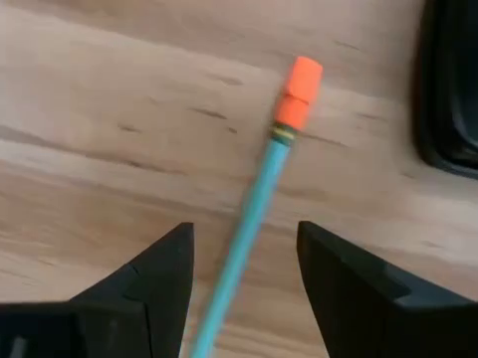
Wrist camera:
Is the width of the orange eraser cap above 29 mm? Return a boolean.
False
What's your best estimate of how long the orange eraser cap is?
25 mm, roughly.
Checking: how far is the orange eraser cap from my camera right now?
It's 120 mm away.
